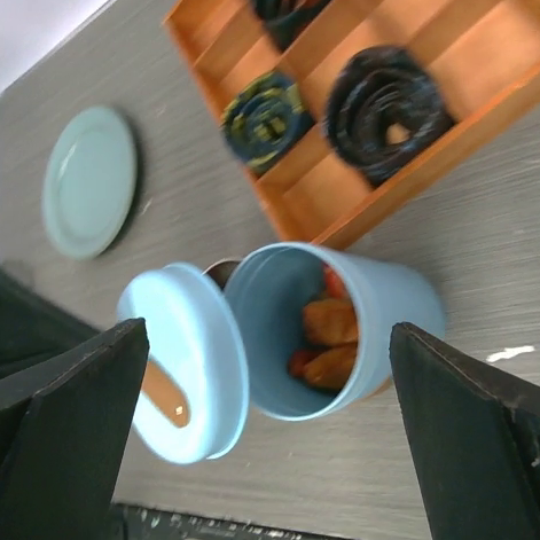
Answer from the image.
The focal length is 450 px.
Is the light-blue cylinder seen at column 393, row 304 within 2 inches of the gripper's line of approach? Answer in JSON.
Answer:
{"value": false}
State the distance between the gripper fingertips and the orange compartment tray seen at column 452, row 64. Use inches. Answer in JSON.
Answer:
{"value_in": 12.9}
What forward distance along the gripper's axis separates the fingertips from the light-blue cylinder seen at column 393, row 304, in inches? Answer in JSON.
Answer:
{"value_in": 3.2}
